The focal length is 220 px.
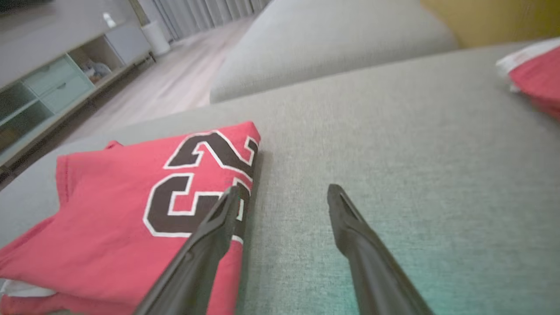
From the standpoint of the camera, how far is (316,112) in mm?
225

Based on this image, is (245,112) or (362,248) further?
(245,112)

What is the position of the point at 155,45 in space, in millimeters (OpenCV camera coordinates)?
(-1587, -1647, 2685)

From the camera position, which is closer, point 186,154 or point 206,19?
point 186,154

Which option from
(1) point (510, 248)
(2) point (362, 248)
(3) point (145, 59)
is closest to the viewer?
(2) point (362, 248)

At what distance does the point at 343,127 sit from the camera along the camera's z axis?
195mm

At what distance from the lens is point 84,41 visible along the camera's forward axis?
72.23 inches

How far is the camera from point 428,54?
38.0 cm

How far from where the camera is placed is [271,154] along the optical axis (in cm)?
19.5

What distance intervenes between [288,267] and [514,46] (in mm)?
369

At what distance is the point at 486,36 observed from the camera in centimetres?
37.1

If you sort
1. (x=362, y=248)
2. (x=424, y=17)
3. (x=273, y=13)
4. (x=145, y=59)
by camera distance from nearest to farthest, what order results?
(x=362, y=248)
(x=424, y=17)
(x=273, y=13)
(x=145, y=59)

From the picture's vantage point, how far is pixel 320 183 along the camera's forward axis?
15.8 centimetres

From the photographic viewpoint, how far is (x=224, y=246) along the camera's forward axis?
8.4 cm

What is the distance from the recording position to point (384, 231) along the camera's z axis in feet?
0.408

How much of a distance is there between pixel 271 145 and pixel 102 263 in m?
0.152

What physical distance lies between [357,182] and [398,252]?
0.170 ft

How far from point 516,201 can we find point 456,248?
0.157ft

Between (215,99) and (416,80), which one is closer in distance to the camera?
(416,80)

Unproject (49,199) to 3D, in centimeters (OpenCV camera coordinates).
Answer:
(-30.3, 3.3, 26.9)

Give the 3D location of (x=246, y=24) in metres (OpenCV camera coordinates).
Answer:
(-0.412, -1.818, 2.571)

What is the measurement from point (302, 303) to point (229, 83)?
0.487m

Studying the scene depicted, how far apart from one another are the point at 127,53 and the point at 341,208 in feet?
9.696
